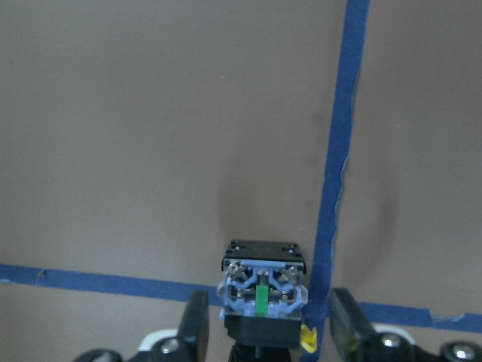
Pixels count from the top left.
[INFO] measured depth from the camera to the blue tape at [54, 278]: 18cm
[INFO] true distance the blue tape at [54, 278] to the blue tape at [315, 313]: 13cm
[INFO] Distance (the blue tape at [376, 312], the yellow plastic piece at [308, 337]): 4cm
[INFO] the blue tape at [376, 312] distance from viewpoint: 17cm
